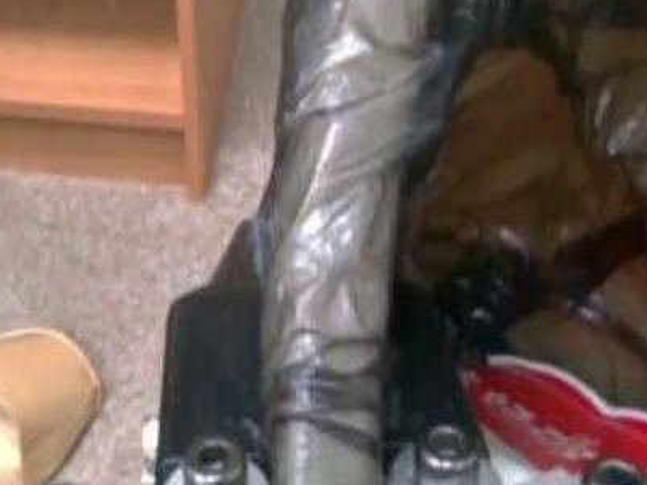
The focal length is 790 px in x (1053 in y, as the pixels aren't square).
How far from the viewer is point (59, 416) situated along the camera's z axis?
55.0 centimetres

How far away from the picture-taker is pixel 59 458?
1.808 ft

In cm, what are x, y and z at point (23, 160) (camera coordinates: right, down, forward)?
(-28.2, -5.7, 73.4)

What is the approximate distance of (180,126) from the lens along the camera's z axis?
69.8 centimetres

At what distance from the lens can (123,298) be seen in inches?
25.70

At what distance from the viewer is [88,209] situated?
711 mm

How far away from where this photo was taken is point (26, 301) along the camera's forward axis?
644mm

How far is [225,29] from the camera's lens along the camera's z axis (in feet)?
2.564

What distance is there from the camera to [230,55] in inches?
32.57

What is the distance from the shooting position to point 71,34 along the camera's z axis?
0.758 metres
